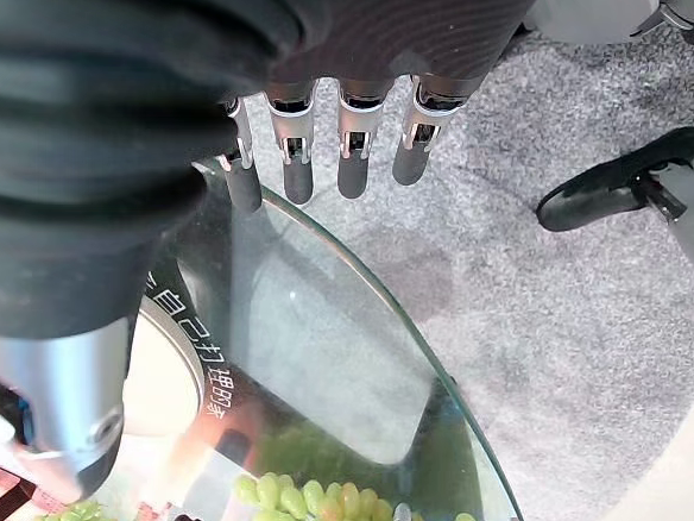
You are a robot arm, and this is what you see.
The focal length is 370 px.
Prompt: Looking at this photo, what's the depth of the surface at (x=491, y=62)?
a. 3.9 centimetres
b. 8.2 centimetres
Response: b

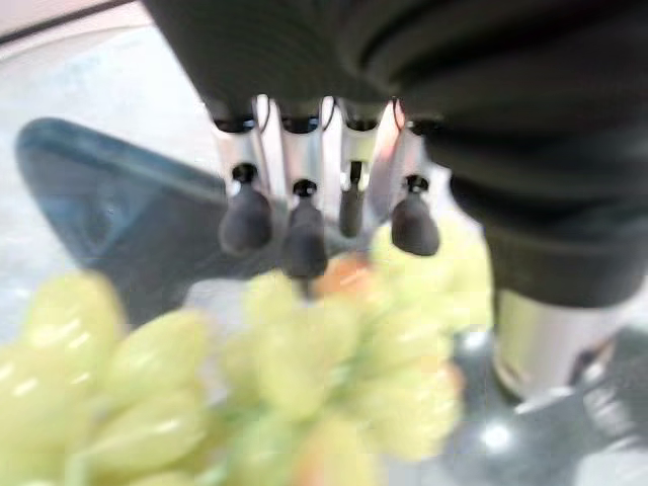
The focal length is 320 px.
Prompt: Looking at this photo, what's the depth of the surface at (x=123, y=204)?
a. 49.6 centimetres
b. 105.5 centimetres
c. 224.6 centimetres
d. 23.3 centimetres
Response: d

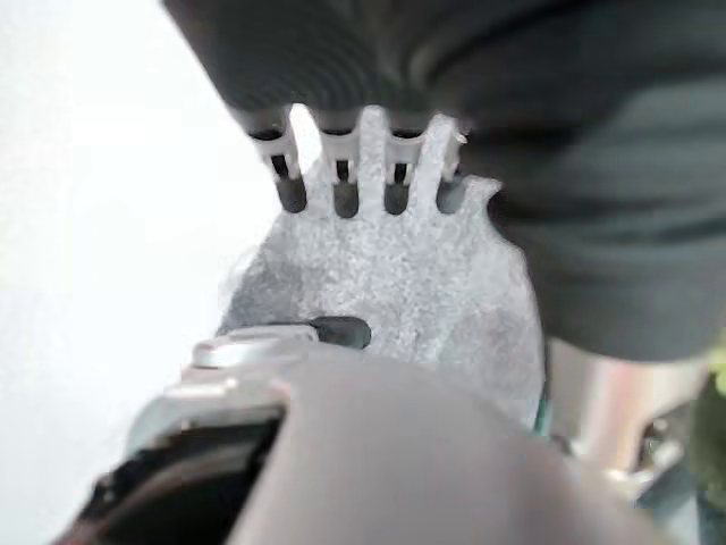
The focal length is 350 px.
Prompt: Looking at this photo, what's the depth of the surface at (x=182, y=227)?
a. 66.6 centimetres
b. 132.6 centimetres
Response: a

